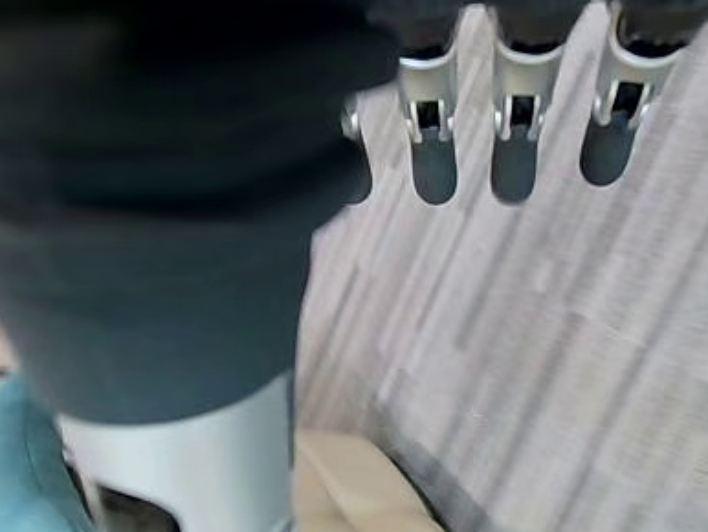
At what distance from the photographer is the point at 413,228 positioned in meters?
1.045

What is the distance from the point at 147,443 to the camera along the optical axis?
0.063m

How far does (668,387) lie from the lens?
24.07 inches

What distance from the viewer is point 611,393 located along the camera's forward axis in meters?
0.667

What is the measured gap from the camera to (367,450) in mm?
940

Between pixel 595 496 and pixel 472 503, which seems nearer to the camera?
pixel 595 496

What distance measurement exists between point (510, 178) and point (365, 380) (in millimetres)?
907

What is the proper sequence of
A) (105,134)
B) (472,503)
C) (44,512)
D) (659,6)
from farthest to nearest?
(472,503) > (44,512) > (659,6) > (105,134)

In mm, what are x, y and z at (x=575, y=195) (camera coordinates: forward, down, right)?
(782, -97, 305)

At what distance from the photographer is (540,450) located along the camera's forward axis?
728 mm

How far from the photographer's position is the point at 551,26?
10.9 cm

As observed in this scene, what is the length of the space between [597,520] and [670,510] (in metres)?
0.091

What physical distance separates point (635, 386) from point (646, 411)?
1.27 inches

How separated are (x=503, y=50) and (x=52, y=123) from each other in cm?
9.7

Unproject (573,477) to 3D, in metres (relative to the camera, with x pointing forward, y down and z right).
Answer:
(0.680, 0.262, 0.271)

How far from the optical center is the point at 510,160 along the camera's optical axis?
0.544ft

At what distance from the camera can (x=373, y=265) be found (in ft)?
3.656

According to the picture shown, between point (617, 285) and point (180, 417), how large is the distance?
721 millimetres

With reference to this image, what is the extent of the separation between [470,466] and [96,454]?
2.702 ft

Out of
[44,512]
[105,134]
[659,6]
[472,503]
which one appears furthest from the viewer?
[472,503]

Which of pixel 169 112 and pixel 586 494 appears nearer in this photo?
pixel 169 112

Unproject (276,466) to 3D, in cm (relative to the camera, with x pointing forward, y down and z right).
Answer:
(6.4, 2.3, -0.9)

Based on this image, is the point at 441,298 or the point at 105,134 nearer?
the point at 105,134
